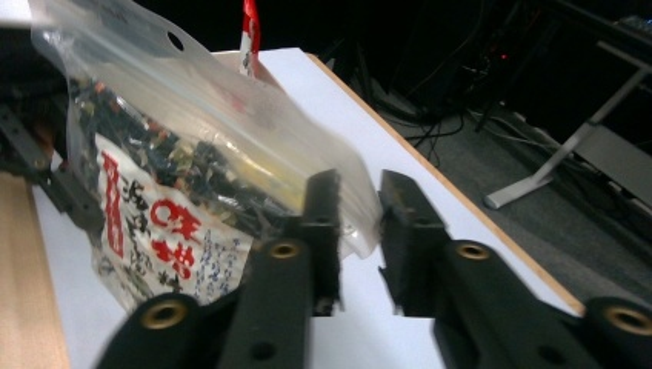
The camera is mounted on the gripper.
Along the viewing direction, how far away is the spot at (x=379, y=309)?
14.4 inches
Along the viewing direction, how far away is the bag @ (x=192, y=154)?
6.1 inches
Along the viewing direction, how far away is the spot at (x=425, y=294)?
3.2 inches
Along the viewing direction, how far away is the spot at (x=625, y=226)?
63.0 inches
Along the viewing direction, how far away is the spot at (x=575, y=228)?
59.7 inches
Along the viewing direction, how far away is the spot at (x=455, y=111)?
74.0 inches
